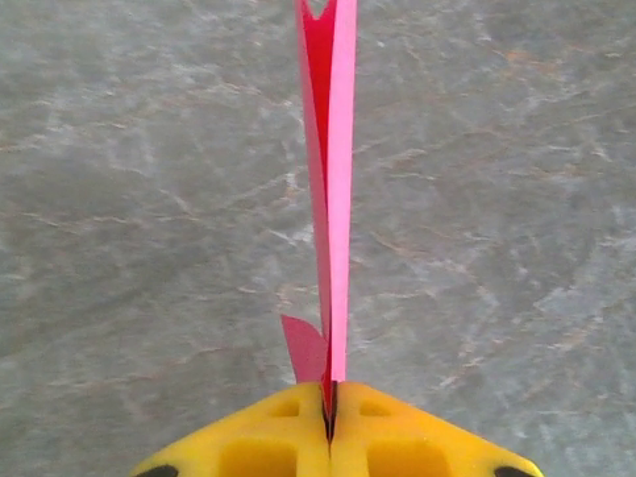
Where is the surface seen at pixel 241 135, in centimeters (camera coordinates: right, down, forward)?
(-3.9, -5.3, 26.1)

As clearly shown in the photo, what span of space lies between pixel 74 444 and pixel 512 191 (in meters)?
0.24

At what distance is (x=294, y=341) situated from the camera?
0.700 feet

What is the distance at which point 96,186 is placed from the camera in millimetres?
237

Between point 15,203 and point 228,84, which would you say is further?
point 228,84

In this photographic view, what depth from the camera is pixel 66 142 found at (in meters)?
0.24

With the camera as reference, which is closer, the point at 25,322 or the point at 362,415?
the point at 362,415

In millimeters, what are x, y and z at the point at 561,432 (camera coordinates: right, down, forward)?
(113, 90, 237)

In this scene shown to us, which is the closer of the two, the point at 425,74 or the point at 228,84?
the point at 228,84

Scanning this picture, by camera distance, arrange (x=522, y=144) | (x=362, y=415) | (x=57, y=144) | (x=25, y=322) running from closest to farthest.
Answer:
1. (x=362, y=415)
2. (x=25, y=322)
3. (x=57, y=144)
4. (x=522, y=144)

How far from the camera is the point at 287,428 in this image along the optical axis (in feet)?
0.25

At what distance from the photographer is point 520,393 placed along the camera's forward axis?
240 millimetres

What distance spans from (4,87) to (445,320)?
238 mm

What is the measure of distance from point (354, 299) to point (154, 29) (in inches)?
7.05

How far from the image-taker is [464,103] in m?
0.30

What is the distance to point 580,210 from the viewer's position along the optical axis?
0.939ft

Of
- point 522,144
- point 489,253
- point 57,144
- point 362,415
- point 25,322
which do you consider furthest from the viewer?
point 522,144

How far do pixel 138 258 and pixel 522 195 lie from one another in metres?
0.20

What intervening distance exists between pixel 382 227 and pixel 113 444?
0.492 feet

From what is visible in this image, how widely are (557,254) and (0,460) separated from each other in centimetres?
26.7

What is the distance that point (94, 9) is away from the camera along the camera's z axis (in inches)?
10.69

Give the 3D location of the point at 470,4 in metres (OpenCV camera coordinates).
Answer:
(0.102, -0.155, 0.331)

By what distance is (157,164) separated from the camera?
0.25m
